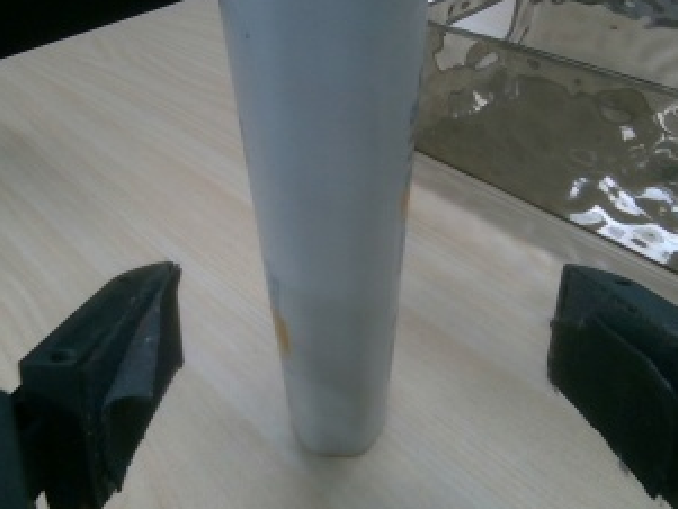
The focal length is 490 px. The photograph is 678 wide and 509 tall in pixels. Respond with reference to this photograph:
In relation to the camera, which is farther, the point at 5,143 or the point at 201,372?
the point at 5,143

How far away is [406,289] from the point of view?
218 millimetres

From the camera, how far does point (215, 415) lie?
0.176m

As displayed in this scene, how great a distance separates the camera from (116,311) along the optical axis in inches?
2.95

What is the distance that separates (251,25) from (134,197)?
21.8 cm

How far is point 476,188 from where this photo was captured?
26.9 centimetres

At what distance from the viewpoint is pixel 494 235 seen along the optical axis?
0.797 ft

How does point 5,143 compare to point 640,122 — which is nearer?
point 640,122

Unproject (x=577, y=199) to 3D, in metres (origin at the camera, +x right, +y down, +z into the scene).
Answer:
(0.111, -0.026, 0.232)

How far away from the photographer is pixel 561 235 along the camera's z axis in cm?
24.2

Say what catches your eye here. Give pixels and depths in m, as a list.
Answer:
- white tube (327, 210): 0.096 m

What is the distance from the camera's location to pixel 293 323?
12.3 centimetres

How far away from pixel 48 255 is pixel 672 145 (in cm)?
27.8

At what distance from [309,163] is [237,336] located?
12.7 centimetres

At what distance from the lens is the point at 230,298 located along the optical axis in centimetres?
21.5

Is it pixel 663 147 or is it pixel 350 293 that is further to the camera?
pixel 663 147

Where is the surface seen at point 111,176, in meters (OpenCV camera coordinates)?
(-0.134, -0.046, 0.283)

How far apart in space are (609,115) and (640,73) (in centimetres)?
16.0
